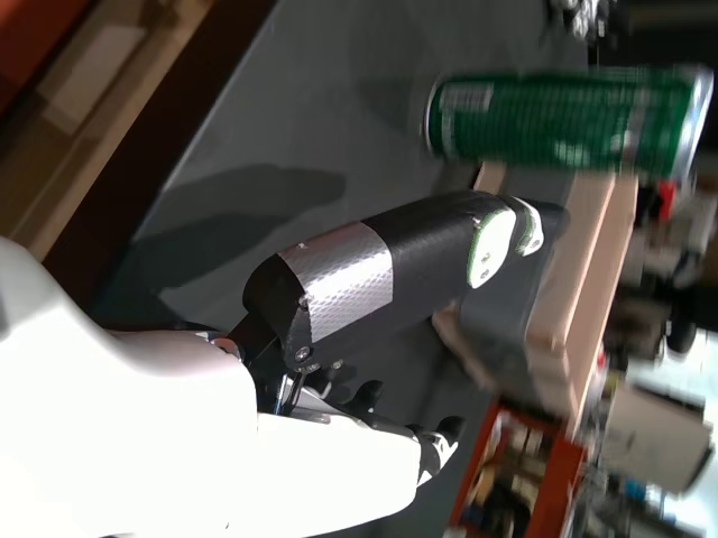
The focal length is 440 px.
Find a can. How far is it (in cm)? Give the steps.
Position in the image: (567, 107)
Opposite edges: (561, 168), (571, 72)
Size in pixels = √((571 − 561)² + (168 − 72)²) = 97 px
Physical size ≈ 4.6 cm
Depth = focal length × physical size / size in pixels = 440 × 4.6 / 97 = 20.9 cm
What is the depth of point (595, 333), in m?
0.428
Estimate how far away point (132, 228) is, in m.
0.127
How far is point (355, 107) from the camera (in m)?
0.195
